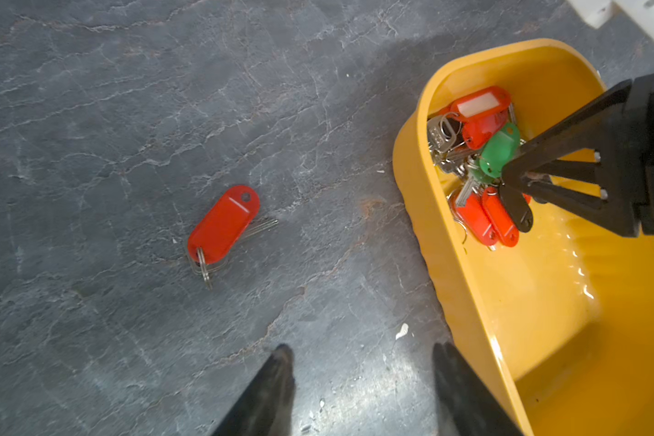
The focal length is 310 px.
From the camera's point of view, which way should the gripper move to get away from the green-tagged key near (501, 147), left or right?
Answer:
left
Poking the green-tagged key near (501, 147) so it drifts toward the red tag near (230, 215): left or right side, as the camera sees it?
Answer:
right
